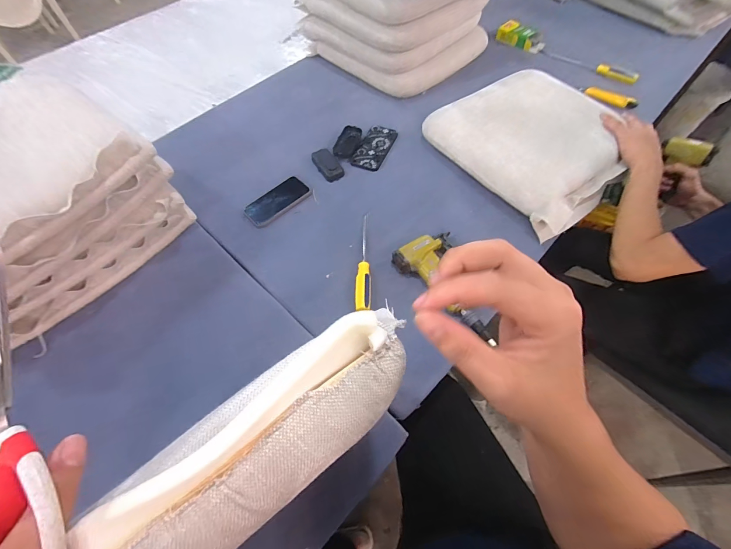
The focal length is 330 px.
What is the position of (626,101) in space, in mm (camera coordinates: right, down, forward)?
(786, -523, 1012)

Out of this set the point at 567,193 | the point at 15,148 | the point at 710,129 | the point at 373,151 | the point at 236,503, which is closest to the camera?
the point at 236,503

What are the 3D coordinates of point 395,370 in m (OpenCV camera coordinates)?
(0.020, 0.065, 0.226)

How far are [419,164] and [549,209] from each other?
1.115 feet

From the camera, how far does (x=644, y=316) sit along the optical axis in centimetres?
88.6

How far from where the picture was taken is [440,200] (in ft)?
2.708

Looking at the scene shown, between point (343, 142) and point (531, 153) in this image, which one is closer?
point (531, 153)

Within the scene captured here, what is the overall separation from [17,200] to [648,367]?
141.7 centimetres

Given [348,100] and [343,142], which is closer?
[343,142]

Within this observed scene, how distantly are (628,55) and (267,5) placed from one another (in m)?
1.788

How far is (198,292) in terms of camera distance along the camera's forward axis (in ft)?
2.337

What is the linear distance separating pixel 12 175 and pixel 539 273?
80.4 cm

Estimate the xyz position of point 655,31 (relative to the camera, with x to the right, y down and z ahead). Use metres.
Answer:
(1.100, -0.922, 1.274)

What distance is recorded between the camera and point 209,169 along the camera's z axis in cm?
88.3

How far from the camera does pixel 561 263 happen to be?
116.4 centimetres

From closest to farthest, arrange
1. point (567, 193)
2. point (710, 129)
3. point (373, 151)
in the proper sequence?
point (567, 193)
point (373, 151)
point (710, 129)

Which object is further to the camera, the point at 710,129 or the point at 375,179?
the point at 710,129

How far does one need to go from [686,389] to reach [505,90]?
0.927m

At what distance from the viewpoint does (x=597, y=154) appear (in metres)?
0.824

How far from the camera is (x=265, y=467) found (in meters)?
0.196

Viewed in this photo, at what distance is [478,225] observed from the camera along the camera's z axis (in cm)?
75.9

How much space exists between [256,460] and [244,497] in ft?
0.068

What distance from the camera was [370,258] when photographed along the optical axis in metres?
0.729
